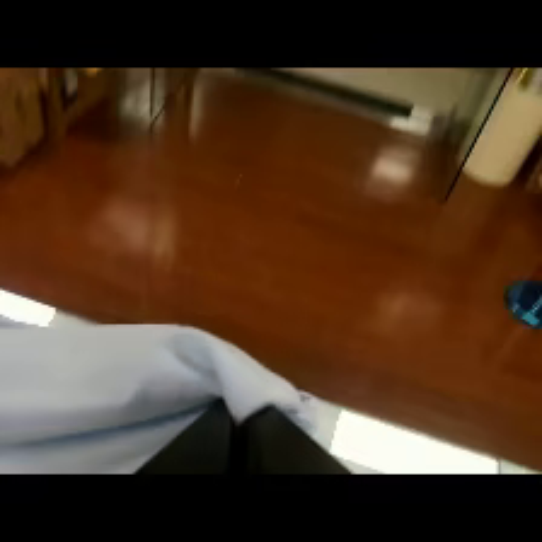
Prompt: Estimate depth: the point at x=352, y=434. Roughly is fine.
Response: It's 77 cm away.

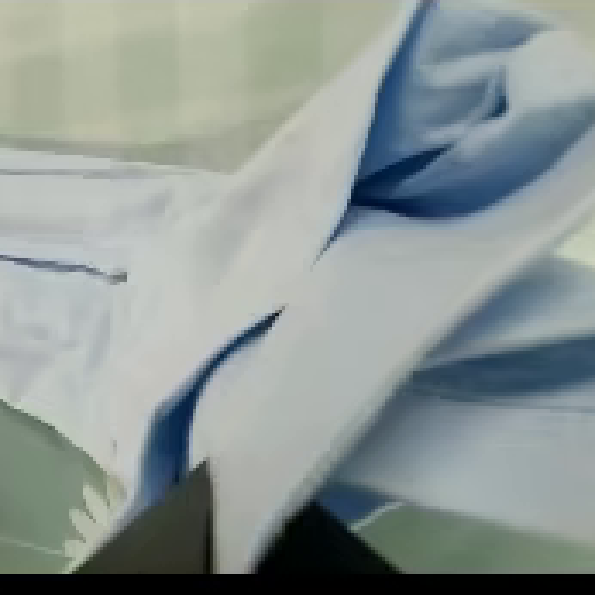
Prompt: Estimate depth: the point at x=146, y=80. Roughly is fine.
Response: It's 41 cm away.

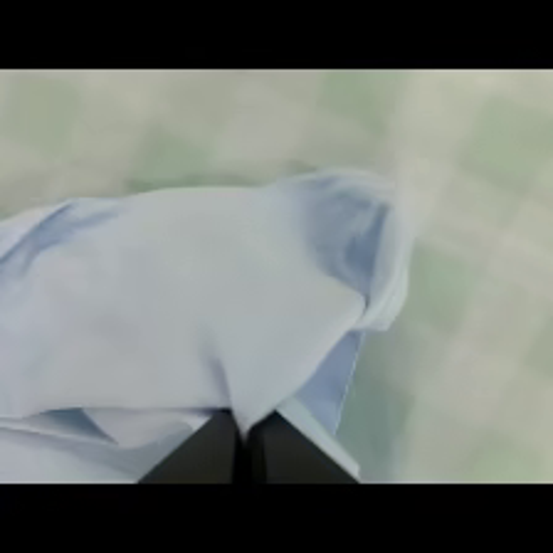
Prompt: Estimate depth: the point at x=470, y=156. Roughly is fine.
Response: It's 29 cm away.

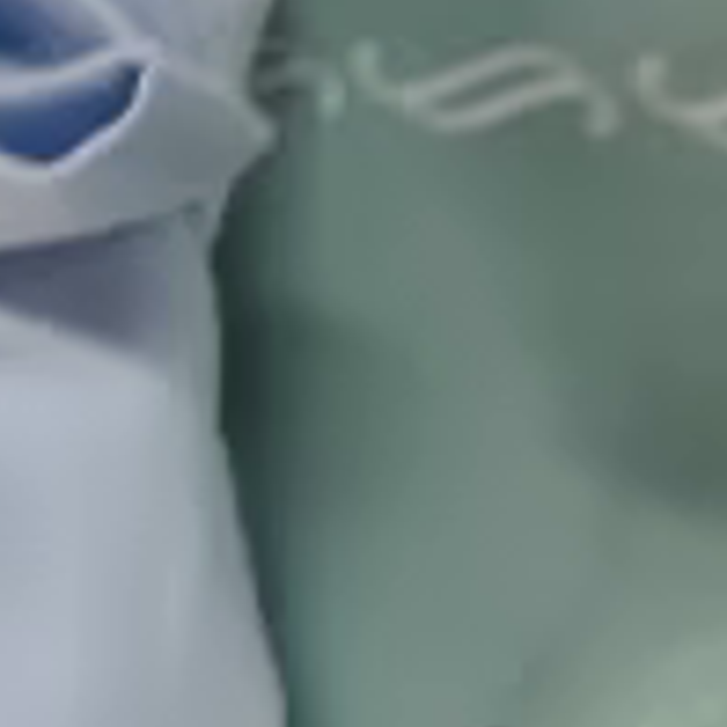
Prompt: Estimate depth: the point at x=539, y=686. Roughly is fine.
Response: It's 21 cm away.

